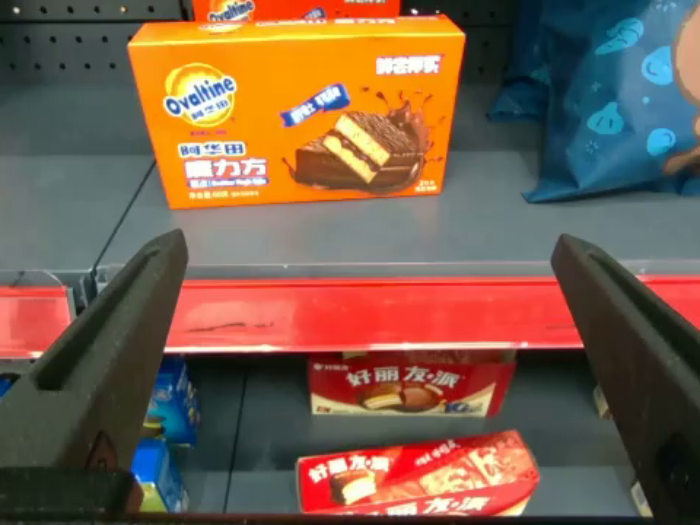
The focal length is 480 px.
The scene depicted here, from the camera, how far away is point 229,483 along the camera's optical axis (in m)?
0.59

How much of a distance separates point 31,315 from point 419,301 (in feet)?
0.71

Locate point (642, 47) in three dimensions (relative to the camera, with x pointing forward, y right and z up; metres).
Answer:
(0.274, 0.167, 0.123)

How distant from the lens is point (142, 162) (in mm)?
355

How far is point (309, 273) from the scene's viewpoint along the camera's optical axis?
10.28 inches

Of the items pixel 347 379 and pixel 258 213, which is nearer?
pixel 258 213

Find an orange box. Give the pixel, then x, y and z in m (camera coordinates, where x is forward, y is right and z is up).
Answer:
(298,108), at (0.272, -0.030, 0.088)

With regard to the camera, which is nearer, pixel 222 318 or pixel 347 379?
pixel 222 318

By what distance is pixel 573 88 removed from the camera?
30.2cm

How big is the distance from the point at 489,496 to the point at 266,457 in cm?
28.5

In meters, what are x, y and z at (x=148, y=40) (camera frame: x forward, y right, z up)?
(0.249, -0.107, 0.118)

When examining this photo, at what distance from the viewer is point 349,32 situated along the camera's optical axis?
0.25 metres

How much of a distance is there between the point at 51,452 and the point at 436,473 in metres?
0.48

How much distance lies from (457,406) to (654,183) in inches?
16.71

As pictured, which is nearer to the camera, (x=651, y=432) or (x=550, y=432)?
(x=651, y=432)

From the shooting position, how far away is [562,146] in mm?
307

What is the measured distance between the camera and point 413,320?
0.26 meters

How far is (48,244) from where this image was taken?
0.903 ft
